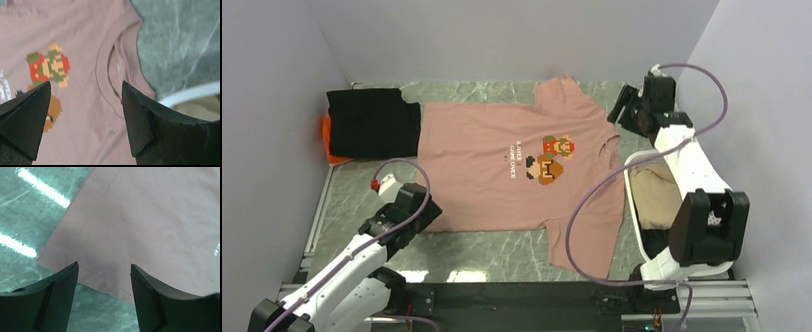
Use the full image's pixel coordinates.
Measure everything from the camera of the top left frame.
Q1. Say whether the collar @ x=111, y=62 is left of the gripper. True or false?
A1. false

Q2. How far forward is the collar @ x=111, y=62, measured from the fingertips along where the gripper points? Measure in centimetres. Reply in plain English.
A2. Counting only the direction the gripper points, the collar @ x=111, y=62 is ahead of the jaw tips by 12.2 centimetres.

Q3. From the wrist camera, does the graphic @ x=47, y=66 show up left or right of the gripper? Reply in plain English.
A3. In this image, the graphic @ x=47, y=66 sits on the gripper's left.

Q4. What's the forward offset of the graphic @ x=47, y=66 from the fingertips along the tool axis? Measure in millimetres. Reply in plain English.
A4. In the gripper's forward direction, the gap from the tips to the graphic @ x=47, y=66 measures 144 millimetres.

